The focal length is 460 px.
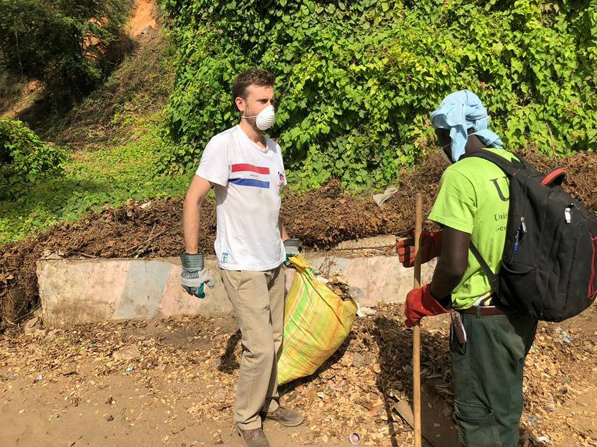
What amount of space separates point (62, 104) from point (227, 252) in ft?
59.3

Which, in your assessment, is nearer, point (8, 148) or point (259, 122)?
point (259, 122)

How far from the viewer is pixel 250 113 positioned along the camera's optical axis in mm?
2902

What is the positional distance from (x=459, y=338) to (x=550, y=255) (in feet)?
1.88

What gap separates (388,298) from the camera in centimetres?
462

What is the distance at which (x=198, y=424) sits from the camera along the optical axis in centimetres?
336

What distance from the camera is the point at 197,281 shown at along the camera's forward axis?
284cm

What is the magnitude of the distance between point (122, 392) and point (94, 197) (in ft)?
11.5

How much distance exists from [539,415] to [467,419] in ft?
4.70

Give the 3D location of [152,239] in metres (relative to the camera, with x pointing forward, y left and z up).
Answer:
(5.08, 1.60, -0.18)

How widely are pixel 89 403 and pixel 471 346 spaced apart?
9.73ft

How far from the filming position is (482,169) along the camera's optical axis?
2027 millimetres

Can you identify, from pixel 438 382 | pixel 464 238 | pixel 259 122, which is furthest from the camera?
pixel 438 382

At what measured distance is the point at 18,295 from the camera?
15.6 feet

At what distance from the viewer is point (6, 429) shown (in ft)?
11.1

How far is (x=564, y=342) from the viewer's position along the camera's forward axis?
3.96 meters

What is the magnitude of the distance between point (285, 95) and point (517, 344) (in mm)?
5054

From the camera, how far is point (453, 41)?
6004 mm

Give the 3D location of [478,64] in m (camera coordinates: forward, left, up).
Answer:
(5.92, -2.31, 2.04)

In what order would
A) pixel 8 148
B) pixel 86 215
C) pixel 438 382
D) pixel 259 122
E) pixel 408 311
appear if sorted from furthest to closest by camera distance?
pixel 8 148 > pixel 86 215 > pixel 438 382 > pixel 259 122 > pixel 408 311

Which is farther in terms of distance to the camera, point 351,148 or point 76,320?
point 351,148

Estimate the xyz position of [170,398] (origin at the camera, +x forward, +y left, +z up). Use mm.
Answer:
(3637, 1011, -1383)

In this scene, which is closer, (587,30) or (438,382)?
(438,382)
